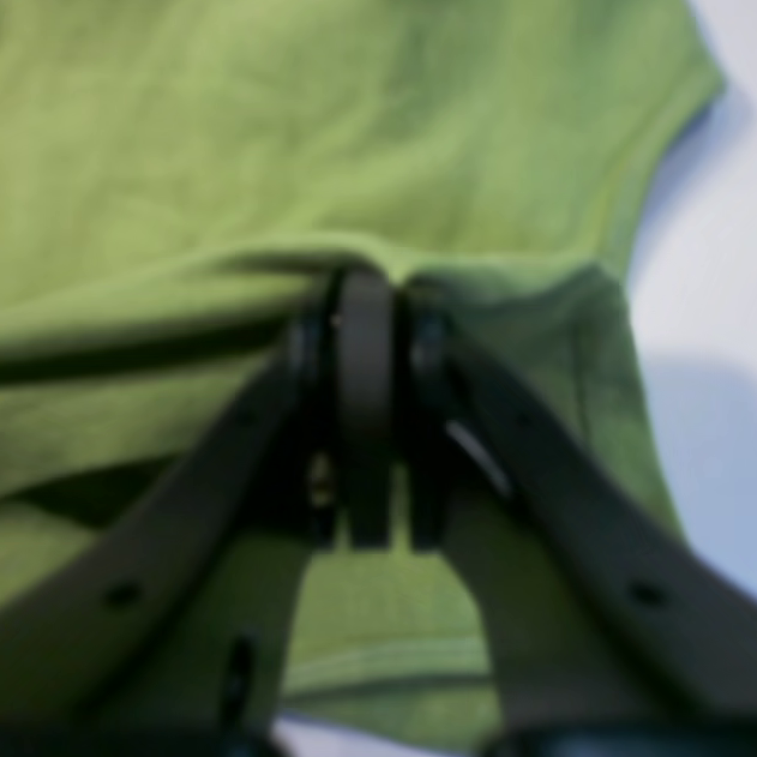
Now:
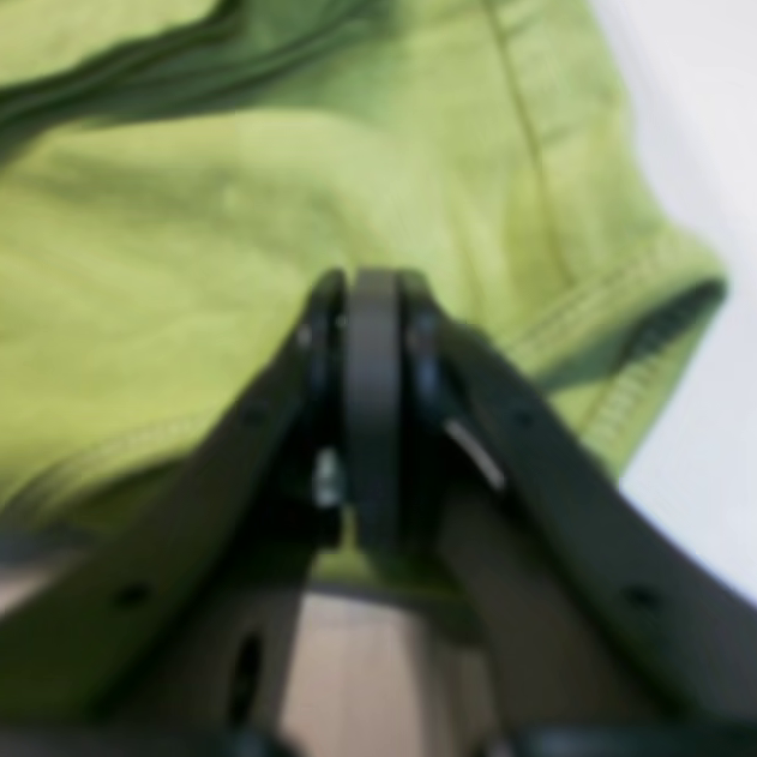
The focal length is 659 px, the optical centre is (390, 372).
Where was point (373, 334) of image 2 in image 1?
moved
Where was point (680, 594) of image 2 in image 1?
on the gripper
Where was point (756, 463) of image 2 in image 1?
out of view
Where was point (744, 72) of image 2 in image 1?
out of view
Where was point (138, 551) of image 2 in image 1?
on the gripper
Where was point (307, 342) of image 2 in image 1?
on the gripper
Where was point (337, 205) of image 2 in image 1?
out of view
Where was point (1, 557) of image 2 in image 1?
out of view
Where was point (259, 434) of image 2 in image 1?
on the gripper
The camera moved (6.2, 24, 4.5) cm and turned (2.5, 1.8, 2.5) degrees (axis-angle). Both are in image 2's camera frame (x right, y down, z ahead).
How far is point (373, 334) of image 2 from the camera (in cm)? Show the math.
Match in image 1: it moved, so can't triangulate
Depth ≈ 9.7 cm
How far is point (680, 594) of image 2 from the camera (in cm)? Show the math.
Match in image 1: it moves with the camera, so can't triangulate
Depth ≈ 5.7 cm
